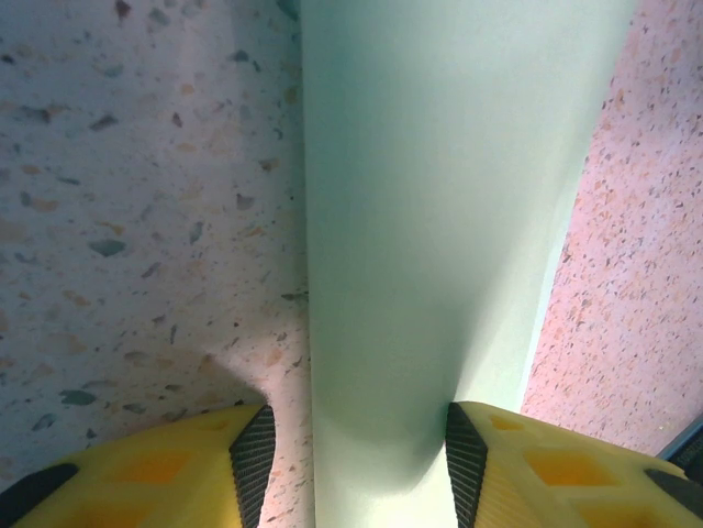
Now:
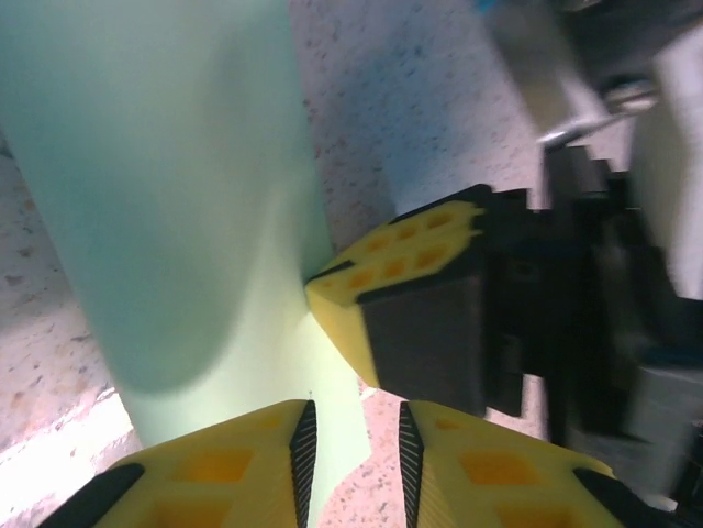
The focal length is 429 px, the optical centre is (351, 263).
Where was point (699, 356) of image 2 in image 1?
out of view
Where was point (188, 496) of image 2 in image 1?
on the gripper
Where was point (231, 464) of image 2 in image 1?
on the gripper
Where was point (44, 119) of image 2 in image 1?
out of view
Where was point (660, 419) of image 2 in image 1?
out of view
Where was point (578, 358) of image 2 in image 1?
out of view
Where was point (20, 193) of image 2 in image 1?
[285, 74]
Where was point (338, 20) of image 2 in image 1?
out of view
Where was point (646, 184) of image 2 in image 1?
out of view
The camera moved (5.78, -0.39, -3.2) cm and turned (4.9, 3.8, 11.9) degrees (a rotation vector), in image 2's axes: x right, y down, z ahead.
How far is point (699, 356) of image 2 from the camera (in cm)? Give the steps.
Match in image 1: out of view, so can't triangulate
Depth ~ 7.2 cm
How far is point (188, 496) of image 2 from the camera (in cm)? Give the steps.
Match in image 1: it moves with the camera, so can't triangulate
Depth ~ 5.5 cm
